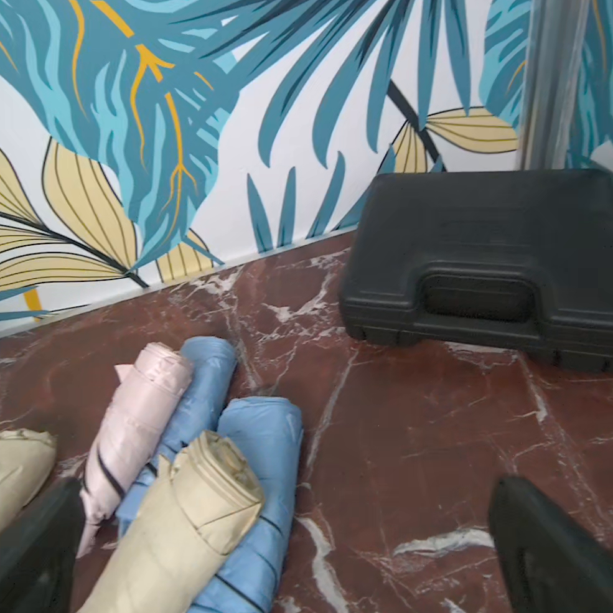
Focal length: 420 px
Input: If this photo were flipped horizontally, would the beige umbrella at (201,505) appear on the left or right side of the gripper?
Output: right
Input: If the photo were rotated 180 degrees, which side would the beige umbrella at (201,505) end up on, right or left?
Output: right
